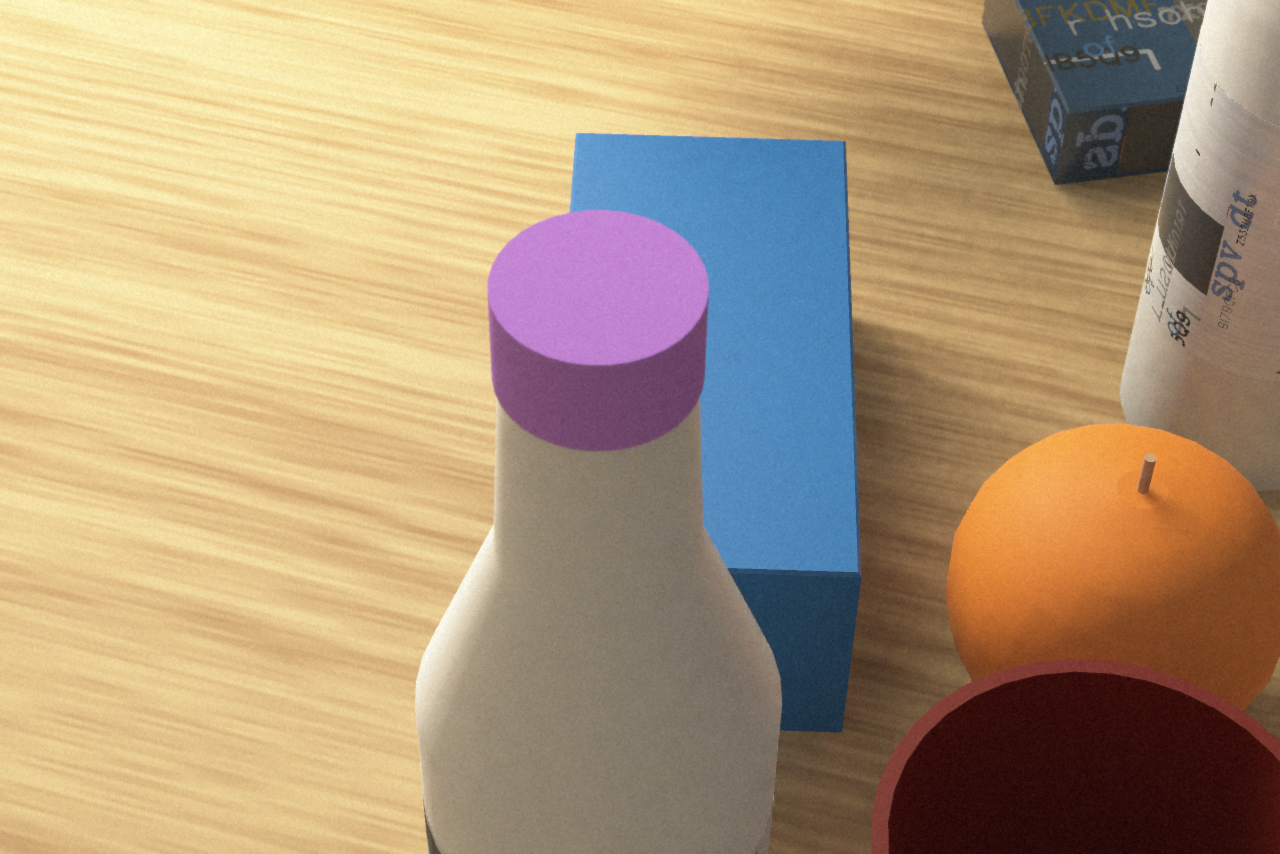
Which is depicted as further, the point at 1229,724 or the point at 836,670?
the point at 836,670

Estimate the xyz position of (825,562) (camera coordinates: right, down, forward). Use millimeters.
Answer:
(40, 29, 521)

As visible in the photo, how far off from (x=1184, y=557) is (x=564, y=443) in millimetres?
219

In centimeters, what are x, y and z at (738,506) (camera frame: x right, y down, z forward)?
(2.1, 1.7, 53.2)

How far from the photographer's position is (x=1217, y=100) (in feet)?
1.783

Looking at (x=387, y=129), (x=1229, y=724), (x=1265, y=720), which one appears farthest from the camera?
(x=387, y=129)

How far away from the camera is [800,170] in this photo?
1.987 feet

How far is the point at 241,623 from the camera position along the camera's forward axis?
582mm

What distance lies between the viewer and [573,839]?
379 mm

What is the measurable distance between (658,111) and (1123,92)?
133 millimetres

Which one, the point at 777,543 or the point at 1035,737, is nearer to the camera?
the point at 1035,737

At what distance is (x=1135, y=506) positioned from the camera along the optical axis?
518 mm

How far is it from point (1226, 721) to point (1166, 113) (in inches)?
10.54

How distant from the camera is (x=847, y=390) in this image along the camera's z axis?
21.87 inches

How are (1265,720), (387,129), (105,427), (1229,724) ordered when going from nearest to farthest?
(1229,724), (1265,720), (105,427), (387,129)

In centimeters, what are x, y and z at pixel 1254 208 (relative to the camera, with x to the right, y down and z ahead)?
(13.8, -4.9, 55.0)

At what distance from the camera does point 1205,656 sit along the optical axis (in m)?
0.513

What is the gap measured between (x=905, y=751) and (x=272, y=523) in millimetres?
213

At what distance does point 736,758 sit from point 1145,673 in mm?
108

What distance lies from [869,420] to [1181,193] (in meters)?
0.103

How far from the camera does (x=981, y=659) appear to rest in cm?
53.3

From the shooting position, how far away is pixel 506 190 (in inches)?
27.00
